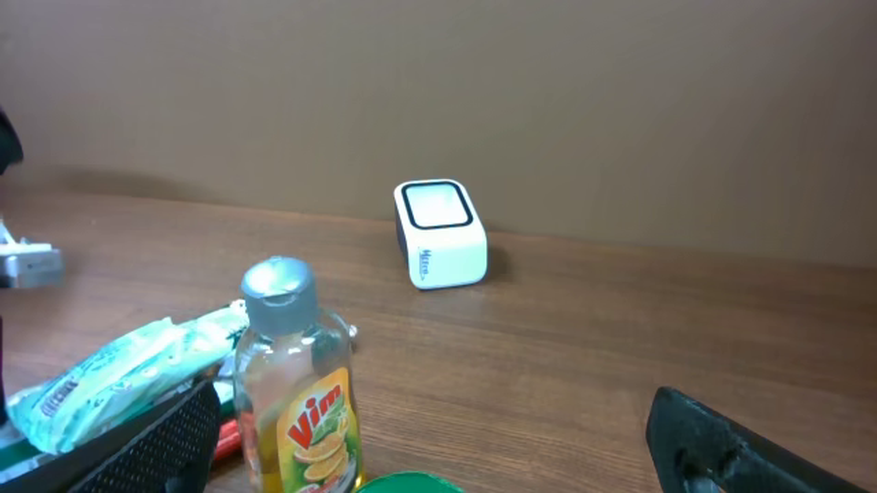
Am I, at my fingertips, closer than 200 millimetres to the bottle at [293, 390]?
yep
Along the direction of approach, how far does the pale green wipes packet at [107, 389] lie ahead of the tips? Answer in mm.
154 millimetres
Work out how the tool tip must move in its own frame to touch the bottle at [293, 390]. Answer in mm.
64 millimetres left, 72 millimetres down, 82 millimetres forward
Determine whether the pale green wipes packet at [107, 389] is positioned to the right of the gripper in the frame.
nope
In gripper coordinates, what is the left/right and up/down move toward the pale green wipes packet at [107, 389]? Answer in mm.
220 millimetres left, 139 millimetres down
